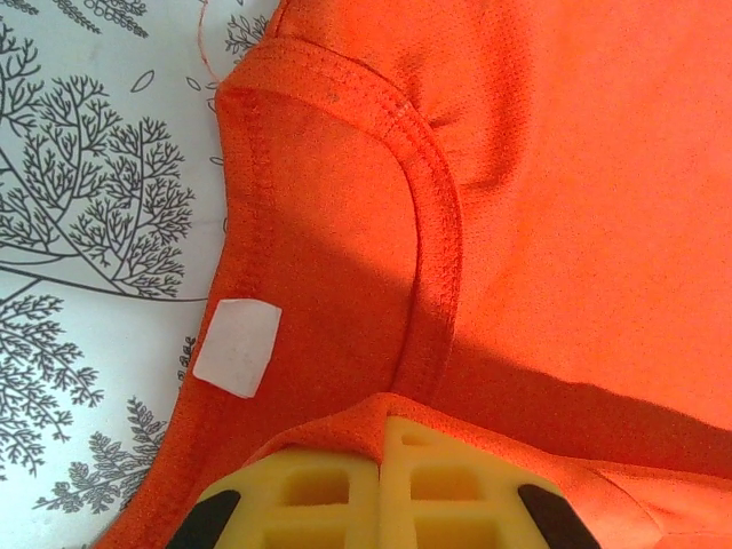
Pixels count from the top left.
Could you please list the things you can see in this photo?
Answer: I can see an orange-red shirt, a small label on it, a patterned surface and the yellow gripper fingers.
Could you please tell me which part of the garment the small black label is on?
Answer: The label is actually white, and it is on the inside of the garment near the neckline.
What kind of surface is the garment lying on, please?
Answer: A pale surface printed with dark branches and leaves
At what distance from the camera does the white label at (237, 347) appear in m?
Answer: Approximately 0.125 meters
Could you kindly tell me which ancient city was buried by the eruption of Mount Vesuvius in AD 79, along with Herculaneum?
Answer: Pompeii
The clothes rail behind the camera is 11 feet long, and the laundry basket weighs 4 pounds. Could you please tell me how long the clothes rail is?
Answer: 11 feet
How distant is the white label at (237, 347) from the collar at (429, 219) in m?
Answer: Approximately 0.071 meters
